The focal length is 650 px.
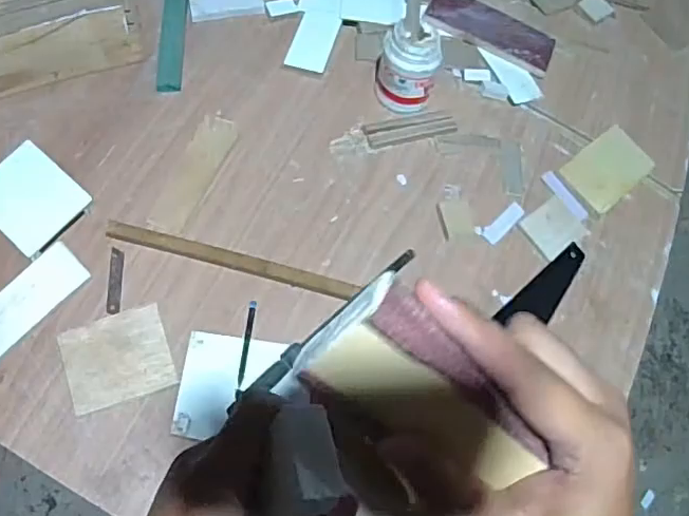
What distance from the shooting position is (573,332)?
0.825m

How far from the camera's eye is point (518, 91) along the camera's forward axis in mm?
984

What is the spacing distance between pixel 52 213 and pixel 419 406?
705mm

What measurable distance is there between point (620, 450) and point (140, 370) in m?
0.633

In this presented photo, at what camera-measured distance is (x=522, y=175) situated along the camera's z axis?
0.923 m

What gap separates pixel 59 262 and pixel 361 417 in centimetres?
66.0

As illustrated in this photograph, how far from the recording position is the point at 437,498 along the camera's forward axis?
0.757ft

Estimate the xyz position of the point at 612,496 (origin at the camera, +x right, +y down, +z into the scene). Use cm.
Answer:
(10.2, 8.2, 21.4)

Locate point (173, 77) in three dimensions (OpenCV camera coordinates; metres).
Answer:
(-0.242, -0.275, 0.919)

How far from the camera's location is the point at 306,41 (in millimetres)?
970

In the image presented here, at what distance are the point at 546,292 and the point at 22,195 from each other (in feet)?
2.334

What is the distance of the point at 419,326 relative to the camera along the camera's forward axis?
0.719 feet

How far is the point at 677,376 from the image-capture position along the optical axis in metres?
1.692

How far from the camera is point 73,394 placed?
72.1 cm

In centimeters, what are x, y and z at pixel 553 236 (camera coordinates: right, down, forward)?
(29.1, -3.7, 87.9)

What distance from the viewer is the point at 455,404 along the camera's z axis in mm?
225
